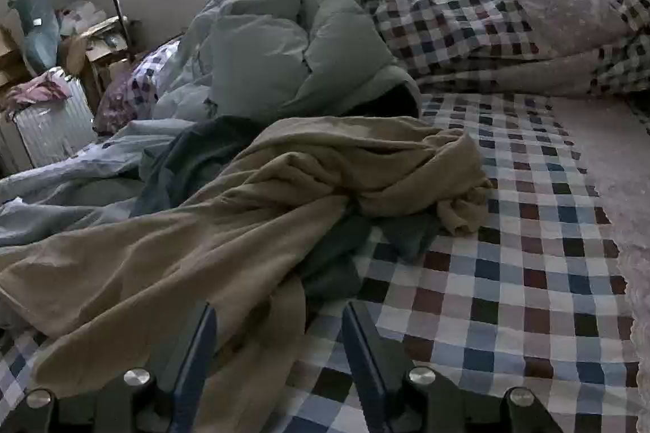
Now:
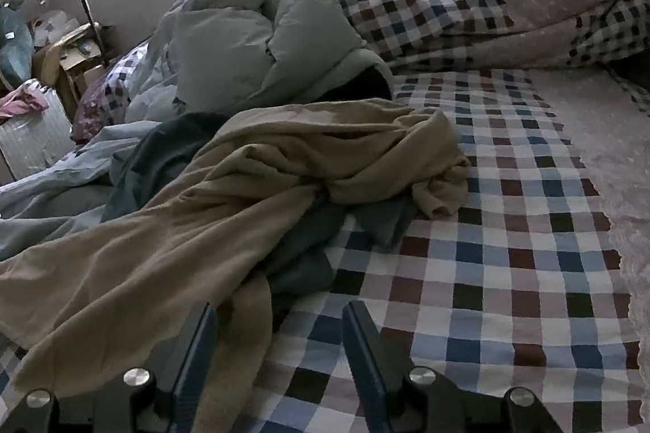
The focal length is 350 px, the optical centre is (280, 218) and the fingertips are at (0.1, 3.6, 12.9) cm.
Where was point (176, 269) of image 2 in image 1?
[218, 267]
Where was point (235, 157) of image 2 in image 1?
[277, 163]
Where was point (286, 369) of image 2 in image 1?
[313, 369]
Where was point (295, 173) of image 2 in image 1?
[330, 183]
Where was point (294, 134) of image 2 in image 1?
[331, 146]
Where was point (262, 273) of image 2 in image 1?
[297, 277]
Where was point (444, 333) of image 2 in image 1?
[461, 343]
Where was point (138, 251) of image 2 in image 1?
[177, 247]
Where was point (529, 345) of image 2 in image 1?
[539, 358]
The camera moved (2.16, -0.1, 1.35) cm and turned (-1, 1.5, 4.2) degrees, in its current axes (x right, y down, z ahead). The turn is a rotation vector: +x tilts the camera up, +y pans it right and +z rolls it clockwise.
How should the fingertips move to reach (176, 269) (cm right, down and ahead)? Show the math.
Match in image 1: (218, 267)
Lens distortion: too large to triangulate
Depth by eye: about 23.3 cm
Right of the camera: about -7.2 cm
Down from the camera: about 3.5 cm
From the fingertips = (right, down, depth) - fingertips = (-7.2, 3.5, 23.3) - (0.1, 3.6, 12.9) = (-7.3, -0.1, 10.4) cm
Between the fingers? no
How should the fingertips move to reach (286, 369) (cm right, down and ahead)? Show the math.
Match in image 1: (313, 369)
Lens distortion: too large to triangulate
Depth by eye: about 22.7 cm
Right of the camera: about 0.4 cm
Down from the camera: about 10.5 cm
From the fingertips = (right, down, depth) - fingertips = (0.4, 10.5, 22.7) - (0.1, 3.6, 12.9) = (0.3, 6.9, 9.8) cm
Between the fingers? no
